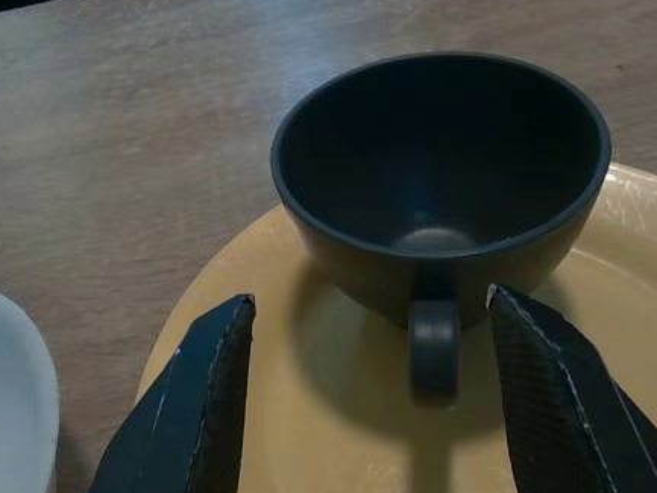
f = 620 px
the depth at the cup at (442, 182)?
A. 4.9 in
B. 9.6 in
B.

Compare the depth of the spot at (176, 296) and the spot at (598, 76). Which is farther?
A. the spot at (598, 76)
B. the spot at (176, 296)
A.

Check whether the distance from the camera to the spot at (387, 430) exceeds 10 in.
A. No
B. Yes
A.

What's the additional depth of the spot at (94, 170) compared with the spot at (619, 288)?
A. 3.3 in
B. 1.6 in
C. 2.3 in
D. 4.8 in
D.

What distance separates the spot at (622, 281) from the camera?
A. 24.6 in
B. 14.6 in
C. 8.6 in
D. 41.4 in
C.

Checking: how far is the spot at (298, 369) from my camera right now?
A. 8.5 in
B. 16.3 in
A.

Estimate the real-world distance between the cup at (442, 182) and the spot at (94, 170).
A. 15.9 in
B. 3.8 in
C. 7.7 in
C.

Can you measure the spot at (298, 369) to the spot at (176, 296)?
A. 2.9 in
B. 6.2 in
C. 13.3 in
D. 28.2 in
A.

